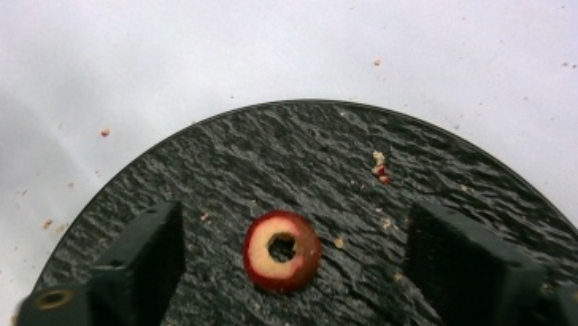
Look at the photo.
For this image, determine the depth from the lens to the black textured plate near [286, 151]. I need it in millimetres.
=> 143 millimetres or so.
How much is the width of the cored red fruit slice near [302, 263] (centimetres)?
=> 2.7 centimetres
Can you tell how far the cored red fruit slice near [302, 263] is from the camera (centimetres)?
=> Its depth is about 11.9 centimetres.
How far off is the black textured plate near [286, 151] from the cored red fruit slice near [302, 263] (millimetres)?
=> My estimate is 48 millimetres.
